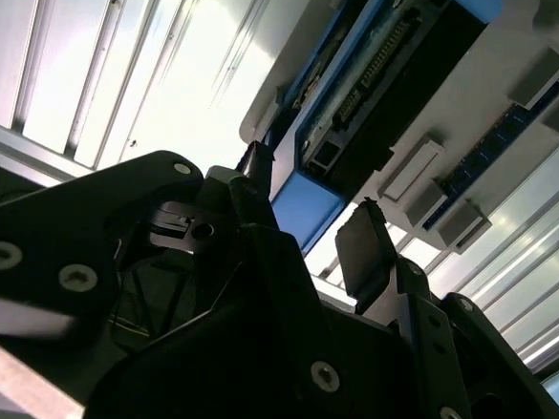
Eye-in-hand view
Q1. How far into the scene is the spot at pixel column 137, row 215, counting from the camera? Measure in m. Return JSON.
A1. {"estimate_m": 0.086}

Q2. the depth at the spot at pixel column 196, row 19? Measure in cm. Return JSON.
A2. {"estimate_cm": 24.9}

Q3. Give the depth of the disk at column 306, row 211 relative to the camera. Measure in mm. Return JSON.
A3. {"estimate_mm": 134}

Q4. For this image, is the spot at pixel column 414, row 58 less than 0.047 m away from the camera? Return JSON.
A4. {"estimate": false}

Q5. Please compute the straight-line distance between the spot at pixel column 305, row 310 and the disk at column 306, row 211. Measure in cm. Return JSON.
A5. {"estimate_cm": 6.3}

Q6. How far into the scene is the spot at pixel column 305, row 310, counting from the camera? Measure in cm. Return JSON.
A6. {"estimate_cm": 7.4}

